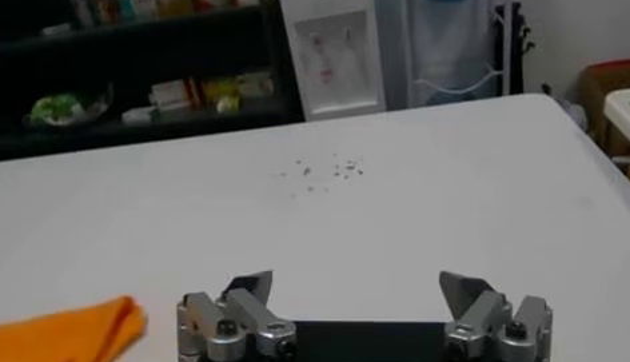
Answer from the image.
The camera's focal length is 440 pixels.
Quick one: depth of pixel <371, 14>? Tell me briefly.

Judging by eye, pixel <371, 14> is 139.9 centimeters from the camera.

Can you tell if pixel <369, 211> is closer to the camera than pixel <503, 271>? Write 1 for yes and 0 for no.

0

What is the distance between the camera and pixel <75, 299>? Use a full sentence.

From where the picture was taken, pixel <75, 299> is about 42.7 centimeters away.

